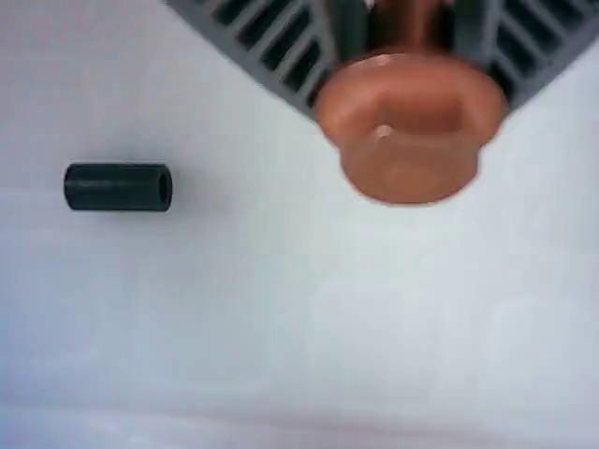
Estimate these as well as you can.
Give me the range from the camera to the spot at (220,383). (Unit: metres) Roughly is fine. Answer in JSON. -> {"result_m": 0.32}
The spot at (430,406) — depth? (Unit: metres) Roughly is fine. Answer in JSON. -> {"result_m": 0.32}
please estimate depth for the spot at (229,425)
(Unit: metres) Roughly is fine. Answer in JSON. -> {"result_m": 0.31}
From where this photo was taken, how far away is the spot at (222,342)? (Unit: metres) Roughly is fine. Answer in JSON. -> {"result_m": 0.32}
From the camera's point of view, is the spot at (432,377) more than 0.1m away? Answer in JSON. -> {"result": true}
